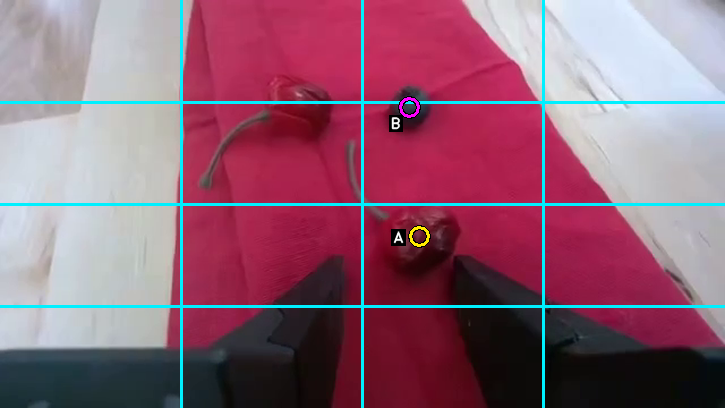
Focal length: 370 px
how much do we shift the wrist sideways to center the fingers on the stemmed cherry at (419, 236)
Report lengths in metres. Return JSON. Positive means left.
{"left_m": -0.006}
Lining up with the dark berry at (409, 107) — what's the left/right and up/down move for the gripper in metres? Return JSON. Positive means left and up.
{"left_m": -0.006, "up_m": 0.042}
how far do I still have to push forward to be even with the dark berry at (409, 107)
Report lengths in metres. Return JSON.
{"result_m": 0.043}
